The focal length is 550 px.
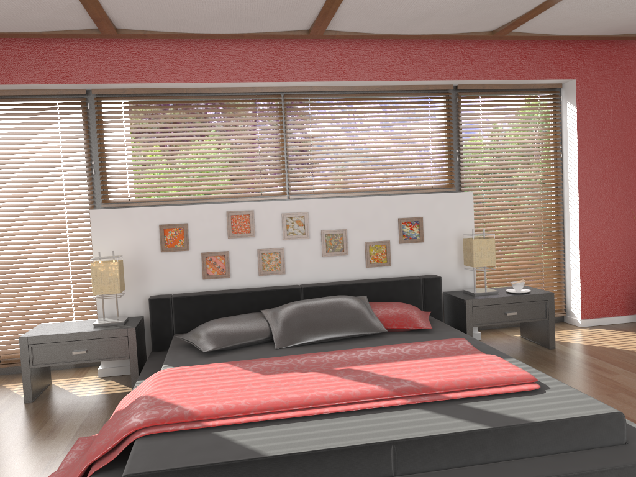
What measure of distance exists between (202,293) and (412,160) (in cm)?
206

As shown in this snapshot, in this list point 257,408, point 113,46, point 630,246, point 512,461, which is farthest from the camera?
point 630,246

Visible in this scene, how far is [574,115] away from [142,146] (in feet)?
11.7

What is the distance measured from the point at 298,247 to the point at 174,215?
941 mm

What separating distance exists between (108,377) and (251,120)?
2211mm

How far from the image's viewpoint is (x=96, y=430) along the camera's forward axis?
2.97 m

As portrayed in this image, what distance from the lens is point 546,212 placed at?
484 cm

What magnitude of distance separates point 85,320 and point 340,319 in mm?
1834

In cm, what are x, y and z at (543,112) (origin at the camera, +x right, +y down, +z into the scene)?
(195, -109, 477)

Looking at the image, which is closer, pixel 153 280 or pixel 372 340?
pixel 372 340

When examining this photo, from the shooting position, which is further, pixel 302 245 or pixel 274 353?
pixel 302 245

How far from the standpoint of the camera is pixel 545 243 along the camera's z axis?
482 cm

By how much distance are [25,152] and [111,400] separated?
1964mm

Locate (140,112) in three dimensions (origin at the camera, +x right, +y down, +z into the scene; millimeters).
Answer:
(-1347, -960, 4185)

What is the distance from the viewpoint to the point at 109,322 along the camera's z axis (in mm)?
3662

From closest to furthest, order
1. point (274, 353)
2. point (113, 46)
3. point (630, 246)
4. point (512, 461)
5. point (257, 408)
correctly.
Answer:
1. point (512, 461)
2. point (257, 408)
3. point (274, 353)
4. point (113, 46)
5. point (630, 246)

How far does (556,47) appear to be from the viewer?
4565 mm

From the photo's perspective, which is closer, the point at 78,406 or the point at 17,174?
the point at 78,406

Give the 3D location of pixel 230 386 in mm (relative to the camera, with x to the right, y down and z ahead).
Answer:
(-394, 664, 2468)

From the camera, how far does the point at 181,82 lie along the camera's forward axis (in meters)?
4.06

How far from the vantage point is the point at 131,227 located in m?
3.95

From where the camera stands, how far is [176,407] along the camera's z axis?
7.34ft

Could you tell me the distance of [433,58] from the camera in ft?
14.4
